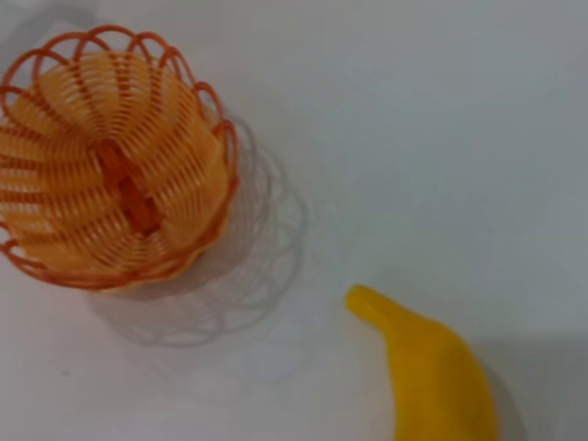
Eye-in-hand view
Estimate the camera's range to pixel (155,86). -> about 12.7 inches
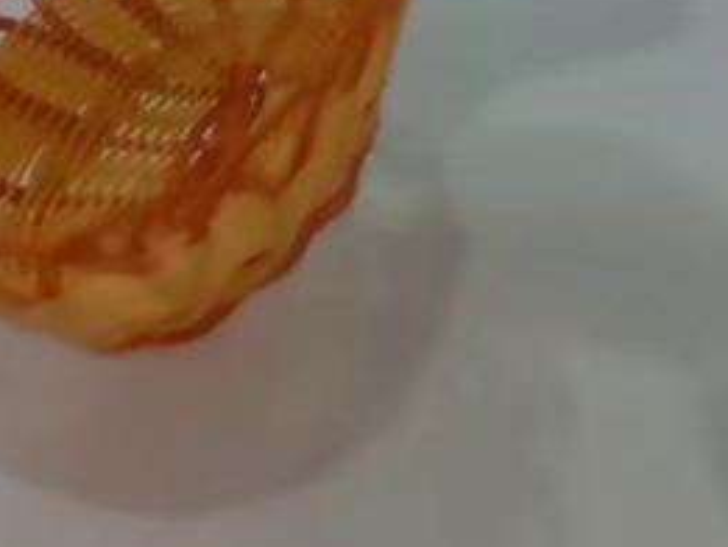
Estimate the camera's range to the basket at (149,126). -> about 17.3 inches
